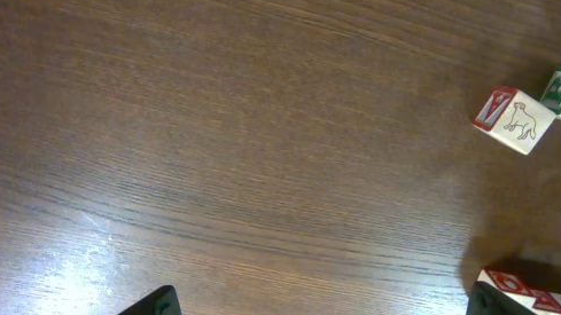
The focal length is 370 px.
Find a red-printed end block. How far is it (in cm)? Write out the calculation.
Location: (503, 95)
Edge pixels: (480, 127), (508, 87)
Apparent size = √((508 - 480)² + (127 - 87)²) = 49 px
Actual size ≈ 2.9 cm
Depth = focal length · actual size / apparent size = 370 · 2.9 / 49 = 21.9 cm
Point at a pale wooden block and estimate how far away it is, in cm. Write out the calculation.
Location: (515, 119)
Edge pixels: (487, 102), (541, 137)
Apparent size = √((541 - 487)² + (137 - 102)²) = 64 px
Actual size ≈ 3.9 cm
Depth = focal length · actual size / apparent size = 370 · 3.9 / 64 = 22.5 cm
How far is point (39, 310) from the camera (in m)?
0.290
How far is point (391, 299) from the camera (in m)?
0.296
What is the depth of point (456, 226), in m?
0.277
